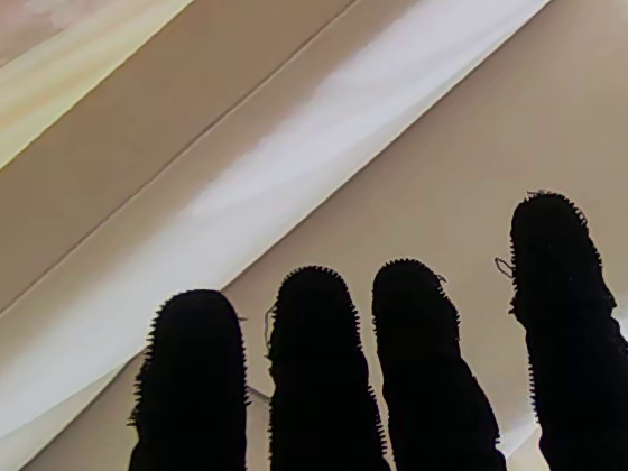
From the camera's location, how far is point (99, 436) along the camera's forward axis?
41.1 centimetres

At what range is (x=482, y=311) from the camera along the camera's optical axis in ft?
1.31

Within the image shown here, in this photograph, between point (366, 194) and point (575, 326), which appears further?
point (366, 194)

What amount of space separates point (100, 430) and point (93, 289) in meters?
0.09

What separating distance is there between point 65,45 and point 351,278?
221mm

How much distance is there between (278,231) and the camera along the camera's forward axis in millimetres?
415

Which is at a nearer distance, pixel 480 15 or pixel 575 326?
pixel 575 326

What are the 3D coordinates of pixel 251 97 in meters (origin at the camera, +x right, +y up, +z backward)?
(-0.035, 0.086, -0.407)

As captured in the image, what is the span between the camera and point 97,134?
0.41 m

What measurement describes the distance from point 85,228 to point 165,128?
0.07 metres

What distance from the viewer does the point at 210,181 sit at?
1.314 feet

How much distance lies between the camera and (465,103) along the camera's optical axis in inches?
16.22

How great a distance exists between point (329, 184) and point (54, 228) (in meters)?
0.16

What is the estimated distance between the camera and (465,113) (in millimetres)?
412

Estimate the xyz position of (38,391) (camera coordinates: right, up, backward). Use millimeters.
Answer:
(-157, -94, -408)

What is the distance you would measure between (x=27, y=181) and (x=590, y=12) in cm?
37.6

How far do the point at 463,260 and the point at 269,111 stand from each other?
0.16 metres

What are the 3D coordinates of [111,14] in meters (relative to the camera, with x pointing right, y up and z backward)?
(-0.116, 0.133, -0.415)

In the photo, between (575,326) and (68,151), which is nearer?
(575,326)

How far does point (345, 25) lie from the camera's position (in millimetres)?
402

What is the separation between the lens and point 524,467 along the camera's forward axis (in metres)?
0.39
